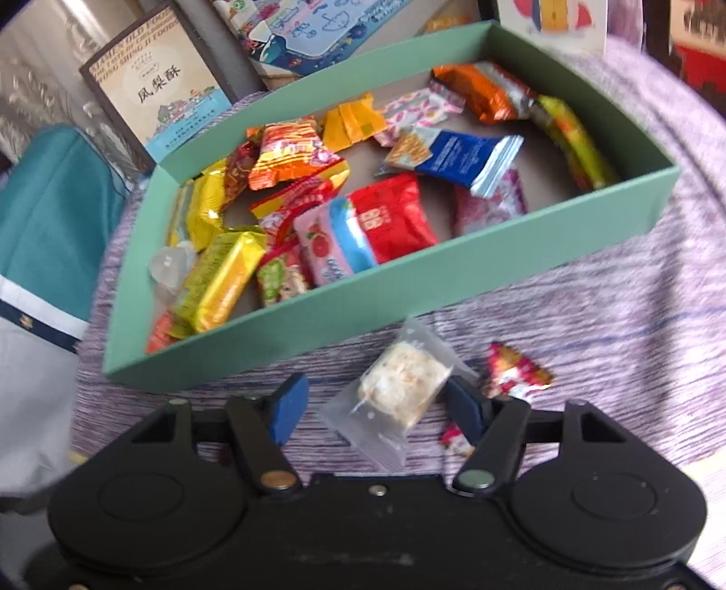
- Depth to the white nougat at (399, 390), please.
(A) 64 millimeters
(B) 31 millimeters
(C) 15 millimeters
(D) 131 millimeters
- (D) 131 millimeters
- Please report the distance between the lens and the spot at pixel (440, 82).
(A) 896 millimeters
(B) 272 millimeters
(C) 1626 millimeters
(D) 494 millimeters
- (B) 272 millimeters
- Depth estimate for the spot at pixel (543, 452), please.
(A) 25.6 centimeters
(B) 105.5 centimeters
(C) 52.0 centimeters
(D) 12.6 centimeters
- (D) 12.6 centimeters
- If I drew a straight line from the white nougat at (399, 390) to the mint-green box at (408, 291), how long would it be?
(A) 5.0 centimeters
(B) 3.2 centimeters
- (A) 5.0 centimeters
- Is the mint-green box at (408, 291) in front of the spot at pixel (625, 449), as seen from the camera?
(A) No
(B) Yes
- (A) No
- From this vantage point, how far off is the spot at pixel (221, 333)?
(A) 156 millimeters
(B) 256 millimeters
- (A) 156 millimeters
